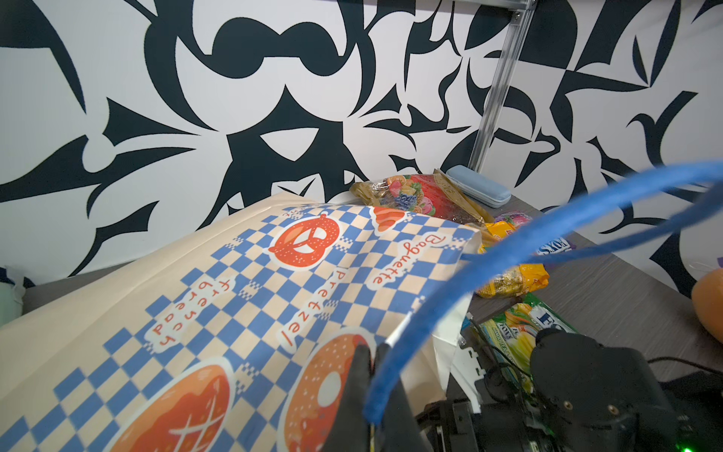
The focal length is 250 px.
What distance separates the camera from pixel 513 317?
382 millimetres

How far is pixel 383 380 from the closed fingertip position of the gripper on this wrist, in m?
0.023

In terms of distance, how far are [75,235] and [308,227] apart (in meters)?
0.476

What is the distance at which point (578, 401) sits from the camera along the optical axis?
15.8 cm

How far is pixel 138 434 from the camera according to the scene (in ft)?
0.372

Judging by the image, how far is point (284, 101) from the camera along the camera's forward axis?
18.75 inches

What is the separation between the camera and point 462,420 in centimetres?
21.3

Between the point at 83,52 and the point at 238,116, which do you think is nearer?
the point at 83,52

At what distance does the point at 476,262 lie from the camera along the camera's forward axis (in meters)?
0.072

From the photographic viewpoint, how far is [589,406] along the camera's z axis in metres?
0.155

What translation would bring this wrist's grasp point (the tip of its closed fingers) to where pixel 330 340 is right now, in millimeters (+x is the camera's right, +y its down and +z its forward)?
(-18, 5, 28)

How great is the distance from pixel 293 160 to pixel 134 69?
26.4 cm

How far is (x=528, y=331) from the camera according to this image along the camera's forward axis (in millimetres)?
359

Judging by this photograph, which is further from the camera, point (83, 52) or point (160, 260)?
point (83, 52)

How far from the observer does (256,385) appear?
121 mm

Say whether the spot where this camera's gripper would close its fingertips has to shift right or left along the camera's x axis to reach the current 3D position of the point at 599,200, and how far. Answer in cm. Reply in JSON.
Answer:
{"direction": "right", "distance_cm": 5.8}

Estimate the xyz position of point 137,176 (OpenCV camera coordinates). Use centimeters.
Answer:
(-38.5, -6.1, 41.5)

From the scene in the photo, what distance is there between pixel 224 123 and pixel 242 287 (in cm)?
38.1

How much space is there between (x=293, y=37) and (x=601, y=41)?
0.634 m

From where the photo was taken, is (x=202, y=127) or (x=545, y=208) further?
(x=545, y=208)

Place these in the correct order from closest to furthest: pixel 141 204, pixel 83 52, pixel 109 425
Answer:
1. pixel 109 425
2. pixel 83 52
3. pixel 141 204

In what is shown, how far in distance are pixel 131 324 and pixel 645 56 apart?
830 millimetres

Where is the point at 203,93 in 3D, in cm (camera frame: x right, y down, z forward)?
(-27.1, -18.5, 40.8)

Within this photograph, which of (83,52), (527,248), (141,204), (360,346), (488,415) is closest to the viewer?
(527,248)

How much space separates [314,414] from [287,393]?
0.063ft

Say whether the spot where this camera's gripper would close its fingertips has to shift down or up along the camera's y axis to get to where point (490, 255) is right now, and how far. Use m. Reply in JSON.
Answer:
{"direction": "up", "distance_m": 0.041}

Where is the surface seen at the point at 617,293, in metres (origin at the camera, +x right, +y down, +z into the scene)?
(0.451, 0.134, 0.462)
